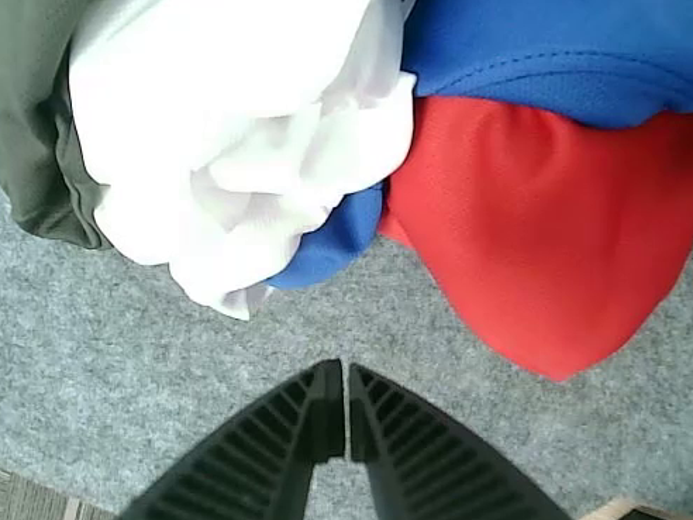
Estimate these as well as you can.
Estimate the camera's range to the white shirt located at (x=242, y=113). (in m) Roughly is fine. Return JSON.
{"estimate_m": 0.14}

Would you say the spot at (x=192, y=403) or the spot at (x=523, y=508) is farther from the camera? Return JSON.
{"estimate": "spot at (x=192, y=403)"}

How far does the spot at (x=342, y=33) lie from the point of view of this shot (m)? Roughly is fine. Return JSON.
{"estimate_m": 0.12}

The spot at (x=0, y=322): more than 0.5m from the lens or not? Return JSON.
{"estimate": false}

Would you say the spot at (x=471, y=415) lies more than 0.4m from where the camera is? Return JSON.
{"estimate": false}

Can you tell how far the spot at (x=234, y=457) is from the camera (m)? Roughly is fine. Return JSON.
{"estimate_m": 0.10}

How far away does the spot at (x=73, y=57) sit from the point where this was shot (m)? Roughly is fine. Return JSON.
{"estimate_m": 0.16}

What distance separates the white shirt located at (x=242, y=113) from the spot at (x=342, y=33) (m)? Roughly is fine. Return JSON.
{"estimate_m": 0.03}

